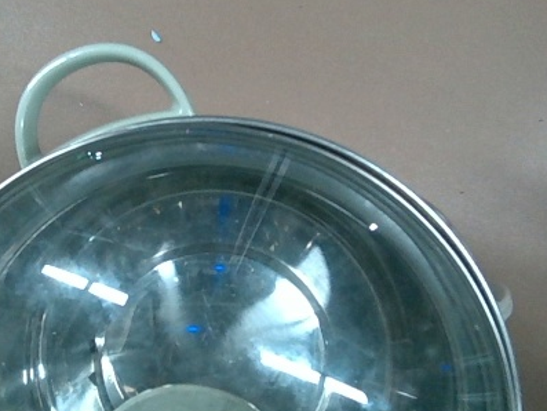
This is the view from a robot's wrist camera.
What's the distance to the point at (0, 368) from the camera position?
21.9 cm
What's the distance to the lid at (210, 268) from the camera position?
29.8 cm
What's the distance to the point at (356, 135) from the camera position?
33.5 cm
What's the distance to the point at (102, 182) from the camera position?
21.1 cm
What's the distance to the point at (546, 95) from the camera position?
34.5 cm
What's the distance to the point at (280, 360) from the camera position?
30.8 cm
